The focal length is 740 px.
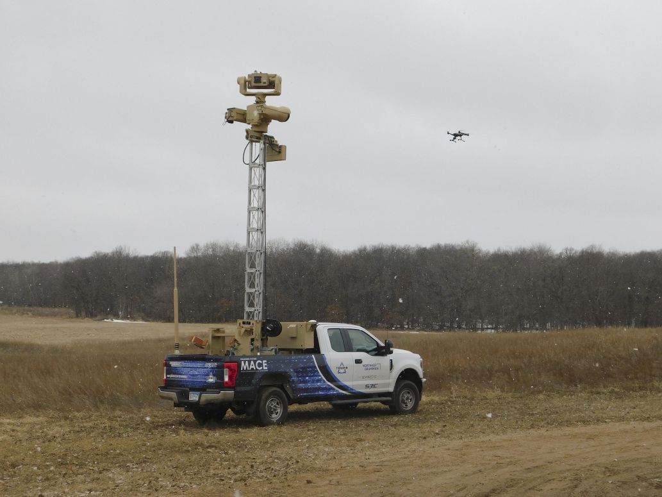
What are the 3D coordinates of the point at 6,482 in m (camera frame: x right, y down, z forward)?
(-3.87, 2.79, 8.83)

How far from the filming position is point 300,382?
1410 centimetres

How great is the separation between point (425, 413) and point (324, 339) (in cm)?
311

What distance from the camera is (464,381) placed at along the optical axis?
71.0 ft

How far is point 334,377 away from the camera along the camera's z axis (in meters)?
14.6

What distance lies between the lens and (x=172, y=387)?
13798 millimetres

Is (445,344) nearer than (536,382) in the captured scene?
No

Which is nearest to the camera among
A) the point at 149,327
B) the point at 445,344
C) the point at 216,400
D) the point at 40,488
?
the point at 40,488

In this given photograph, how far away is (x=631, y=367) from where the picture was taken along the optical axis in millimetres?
22386

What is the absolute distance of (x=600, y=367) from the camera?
2237 centimetres

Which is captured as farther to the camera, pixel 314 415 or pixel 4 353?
pixel 4 353

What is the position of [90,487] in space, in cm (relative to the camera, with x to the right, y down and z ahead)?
(-276, 275, 850)

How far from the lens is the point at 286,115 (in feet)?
56.8

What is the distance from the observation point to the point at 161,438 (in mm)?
12290

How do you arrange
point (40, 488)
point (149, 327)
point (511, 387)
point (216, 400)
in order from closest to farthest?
point (40, 488), point (216, 400), point (511, 387), point (149, 327)

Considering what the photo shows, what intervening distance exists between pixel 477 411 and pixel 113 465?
8980 mm

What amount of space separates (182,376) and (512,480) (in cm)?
711

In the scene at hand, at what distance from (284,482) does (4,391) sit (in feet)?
37.9

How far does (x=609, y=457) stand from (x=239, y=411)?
7.00 meters

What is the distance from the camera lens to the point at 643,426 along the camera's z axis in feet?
42.8

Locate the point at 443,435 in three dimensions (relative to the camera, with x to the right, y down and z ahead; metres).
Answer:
(1.90, 3.14, 12.46)

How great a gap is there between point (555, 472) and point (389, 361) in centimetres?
711

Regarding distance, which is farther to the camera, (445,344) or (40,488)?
(445,344)
